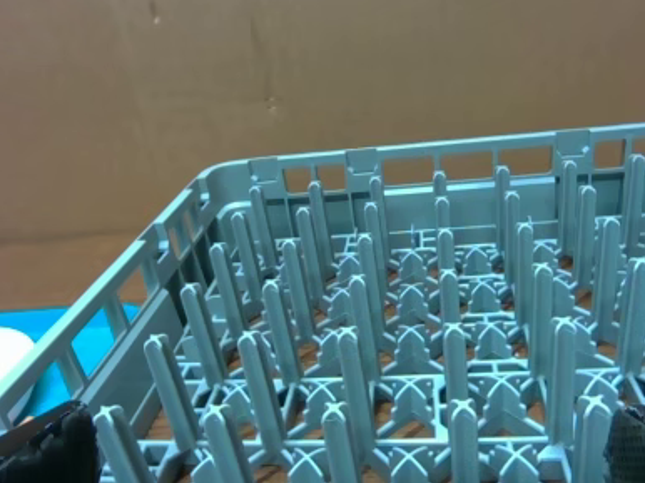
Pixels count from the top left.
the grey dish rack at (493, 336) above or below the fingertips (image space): Above.
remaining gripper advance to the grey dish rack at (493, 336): 24 centimetres.
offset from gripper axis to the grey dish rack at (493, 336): 10 centimetres right, then 15 centimetres down.
